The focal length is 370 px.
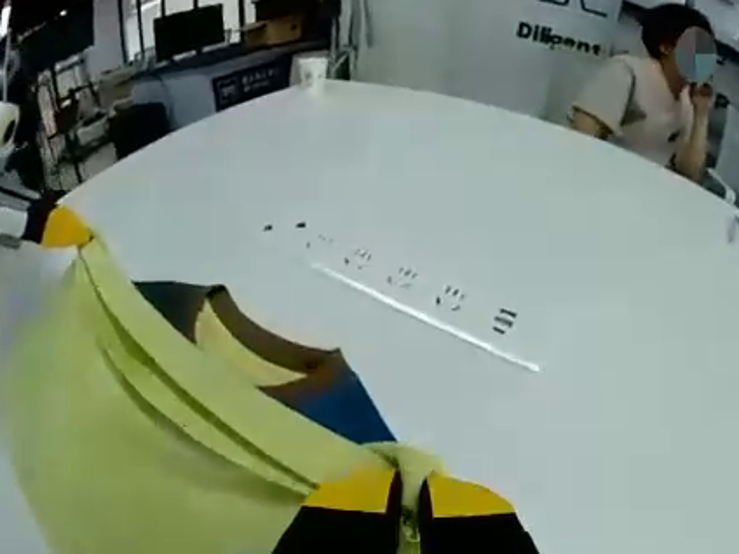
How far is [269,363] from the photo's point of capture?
0.742 feet

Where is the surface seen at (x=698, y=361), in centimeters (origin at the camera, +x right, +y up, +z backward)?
(27.7, -6.6, -21.3)

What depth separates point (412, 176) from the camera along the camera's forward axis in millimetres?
432

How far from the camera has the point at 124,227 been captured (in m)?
0.380

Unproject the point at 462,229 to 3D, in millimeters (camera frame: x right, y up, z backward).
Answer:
(89, 47, -346)

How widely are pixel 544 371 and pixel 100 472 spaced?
302mm

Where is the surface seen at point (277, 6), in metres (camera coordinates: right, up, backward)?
(-0.872, 2.472, -2.609)

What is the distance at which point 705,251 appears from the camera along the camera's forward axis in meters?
0.333

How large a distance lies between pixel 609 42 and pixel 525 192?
2037mm

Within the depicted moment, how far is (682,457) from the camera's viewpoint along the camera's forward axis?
157mm

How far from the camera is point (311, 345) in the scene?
245 mm

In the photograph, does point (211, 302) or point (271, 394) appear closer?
point (271, 394)

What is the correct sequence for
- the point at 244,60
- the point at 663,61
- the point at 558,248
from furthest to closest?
the point at 244,60, the point at 663,61, the point at 558,248

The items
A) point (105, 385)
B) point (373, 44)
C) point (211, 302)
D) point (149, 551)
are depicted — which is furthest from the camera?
point (373, 44)

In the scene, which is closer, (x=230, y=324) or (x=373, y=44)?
(x=230, y=324)

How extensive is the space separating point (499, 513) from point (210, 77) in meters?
2.232

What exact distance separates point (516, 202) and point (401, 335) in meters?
0.236

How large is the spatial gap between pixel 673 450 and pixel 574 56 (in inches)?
91.17

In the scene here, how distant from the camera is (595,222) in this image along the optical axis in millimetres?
364

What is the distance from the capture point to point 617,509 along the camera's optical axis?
0.143 meters

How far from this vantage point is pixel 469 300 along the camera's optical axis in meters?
0.274

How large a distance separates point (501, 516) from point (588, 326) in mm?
225

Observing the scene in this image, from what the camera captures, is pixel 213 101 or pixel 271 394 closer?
pixel 271 394
